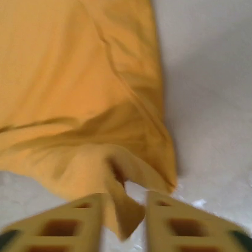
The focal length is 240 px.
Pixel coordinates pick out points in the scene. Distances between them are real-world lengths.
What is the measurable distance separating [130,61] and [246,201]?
5.58 inches

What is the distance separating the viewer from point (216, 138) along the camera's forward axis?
18.5 centimetres

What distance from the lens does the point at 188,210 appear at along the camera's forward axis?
7.6cm

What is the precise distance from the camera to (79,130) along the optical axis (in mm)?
249

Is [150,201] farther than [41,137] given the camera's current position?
No

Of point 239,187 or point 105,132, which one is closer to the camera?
point 239,187

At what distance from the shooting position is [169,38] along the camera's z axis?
0.20m

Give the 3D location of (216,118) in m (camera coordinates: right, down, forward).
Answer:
(0.069, -0.006, 0.184)

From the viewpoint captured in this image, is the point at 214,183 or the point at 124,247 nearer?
the point at 214,183

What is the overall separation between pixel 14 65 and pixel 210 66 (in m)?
0.26

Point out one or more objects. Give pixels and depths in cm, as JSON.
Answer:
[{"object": "t-shirt", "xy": [39, 64], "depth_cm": 28.3}]

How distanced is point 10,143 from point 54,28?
0.16 m

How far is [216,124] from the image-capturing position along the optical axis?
0.18 m

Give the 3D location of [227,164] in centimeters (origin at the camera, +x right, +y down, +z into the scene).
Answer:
(7.7, 2.9, 18.2)

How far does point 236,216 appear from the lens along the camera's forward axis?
7.13 inches

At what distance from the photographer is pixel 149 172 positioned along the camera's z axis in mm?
185

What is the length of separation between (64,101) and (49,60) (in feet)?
0.17

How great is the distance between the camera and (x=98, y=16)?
0.22m
